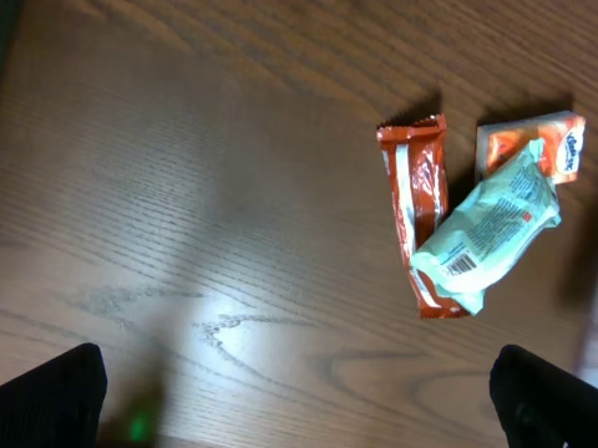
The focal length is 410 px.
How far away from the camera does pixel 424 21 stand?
0.948ft

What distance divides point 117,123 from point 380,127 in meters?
0.196

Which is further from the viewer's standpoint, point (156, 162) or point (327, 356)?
point (327, 356)

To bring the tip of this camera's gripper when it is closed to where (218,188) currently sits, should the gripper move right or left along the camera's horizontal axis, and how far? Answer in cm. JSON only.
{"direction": "left", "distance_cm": 6.2}

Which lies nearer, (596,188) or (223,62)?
(223,62)

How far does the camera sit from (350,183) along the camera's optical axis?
12.82 inches

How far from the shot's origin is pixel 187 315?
0.354 metres

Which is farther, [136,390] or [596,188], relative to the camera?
[136,390]

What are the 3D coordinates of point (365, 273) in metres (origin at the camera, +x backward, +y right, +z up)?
(-0.356, 0.058, -0.043)

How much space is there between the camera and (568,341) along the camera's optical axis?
0.405 meters

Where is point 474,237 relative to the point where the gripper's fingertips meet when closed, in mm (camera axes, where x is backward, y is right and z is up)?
(-197, 128, 24)

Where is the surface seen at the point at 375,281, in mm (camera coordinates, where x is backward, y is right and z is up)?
(-360, 68, -51)

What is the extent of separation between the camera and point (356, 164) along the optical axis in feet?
1.052

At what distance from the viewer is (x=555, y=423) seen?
0.072m

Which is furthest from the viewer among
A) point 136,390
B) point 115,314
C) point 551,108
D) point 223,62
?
point 136,390

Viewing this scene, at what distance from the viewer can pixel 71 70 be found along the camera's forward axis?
0.278m

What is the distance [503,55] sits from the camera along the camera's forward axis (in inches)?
11.90

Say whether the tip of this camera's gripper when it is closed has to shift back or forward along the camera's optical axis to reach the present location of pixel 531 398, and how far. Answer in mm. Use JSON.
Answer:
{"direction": "back", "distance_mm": 17}

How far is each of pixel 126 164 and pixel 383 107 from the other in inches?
7.84

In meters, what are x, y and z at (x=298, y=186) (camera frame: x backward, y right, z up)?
(-0.323, -0.001, 0.030)

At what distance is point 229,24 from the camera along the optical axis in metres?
0.278

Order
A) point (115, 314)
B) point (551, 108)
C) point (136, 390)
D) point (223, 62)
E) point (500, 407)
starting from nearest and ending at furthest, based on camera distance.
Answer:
point (500, 407) < point (223, 62) < point (551, 108) < point (115, 314) < point (136, 390)

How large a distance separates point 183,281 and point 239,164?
11.2cm

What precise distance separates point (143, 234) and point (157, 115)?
0.096m

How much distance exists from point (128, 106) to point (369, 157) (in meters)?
0.184

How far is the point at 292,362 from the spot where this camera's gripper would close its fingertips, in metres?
0.303

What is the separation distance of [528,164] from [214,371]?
0.317 metres
